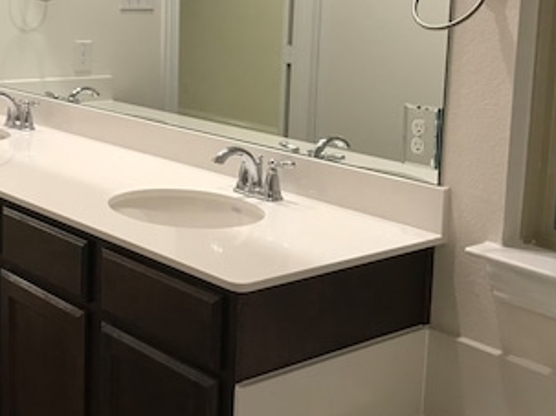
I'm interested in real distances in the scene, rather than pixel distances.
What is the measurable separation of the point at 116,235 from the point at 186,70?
870 mm

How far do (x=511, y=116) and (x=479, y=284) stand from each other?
33cm

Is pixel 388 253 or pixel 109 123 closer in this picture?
pixel 388 253

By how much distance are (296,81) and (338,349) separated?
0.71 m

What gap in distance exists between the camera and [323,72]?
7.03 feet

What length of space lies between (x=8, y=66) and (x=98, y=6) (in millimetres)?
520

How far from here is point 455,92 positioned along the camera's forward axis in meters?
1.81

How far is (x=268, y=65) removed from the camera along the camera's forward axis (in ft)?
7.47

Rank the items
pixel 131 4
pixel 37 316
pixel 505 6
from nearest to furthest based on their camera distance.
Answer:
pixel 505 6, pixel 37 316, pixel 131 4

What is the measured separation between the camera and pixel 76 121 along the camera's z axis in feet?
9.42

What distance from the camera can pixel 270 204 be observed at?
2081mm

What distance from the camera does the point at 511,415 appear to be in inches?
71.2

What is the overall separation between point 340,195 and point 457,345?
40 centimetres

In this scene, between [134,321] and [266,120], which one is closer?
[134,321]

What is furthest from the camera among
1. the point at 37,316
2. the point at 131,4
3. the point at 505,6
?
the point at 131,4

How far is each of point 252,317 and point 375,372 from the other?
0.37 m

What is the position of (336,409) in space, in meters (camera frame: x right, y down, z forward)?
(0.11, 0.37, 1.79)

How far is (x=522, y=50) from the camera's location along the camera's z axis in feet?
5.59

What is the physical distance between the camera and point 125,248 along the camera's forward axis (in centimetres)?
177

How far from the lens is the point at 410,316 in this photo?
1.90m

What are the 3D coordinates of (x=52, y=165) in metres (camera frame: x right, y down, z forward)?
(-0.57, -0.11, 2.41)

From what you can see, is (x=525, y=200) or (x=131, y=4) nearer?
(x=525, y=200)

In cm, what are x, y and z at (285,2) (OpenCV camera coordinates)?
(2, -48, 223)
